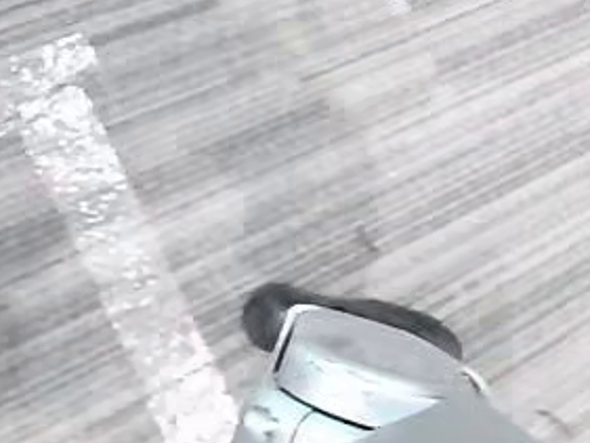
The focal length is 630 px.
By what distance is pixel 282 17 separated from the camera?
551 mm

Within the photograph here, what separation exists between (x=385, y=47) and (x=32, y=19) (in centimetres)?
27.5

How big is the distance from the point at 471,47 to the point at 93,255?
356mm

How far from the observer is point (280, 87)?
0.551 m

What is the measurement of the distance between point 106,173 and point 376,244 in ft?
0.721

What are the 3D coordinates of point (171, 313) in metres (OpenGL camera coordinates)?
(-0.091, -0.069, -0.554)

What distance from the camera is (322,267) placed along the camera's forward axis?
0.553 meters

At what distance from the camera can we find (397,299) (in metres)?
0.555

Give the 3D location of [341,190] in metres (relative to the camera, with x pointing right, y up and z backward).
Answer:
(0.039, 0.027, -0.552)

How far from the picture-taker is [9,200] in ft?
1.812

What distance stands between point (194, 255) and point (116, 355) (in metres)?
0.091

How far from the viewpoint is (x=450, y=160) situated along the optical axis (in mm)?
556

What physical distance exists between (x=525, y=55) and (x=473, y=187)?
5.43 inches

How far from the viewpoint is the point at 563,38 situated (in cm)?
55.9

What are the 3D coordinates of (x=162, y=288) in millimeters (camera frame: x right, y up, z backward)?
(-98, -50, -553)

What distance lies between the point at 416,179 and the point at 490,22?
0.545 feet

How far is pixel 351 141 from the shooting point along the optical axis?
552 millimetres

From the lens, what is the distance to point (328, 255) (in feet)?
1.813
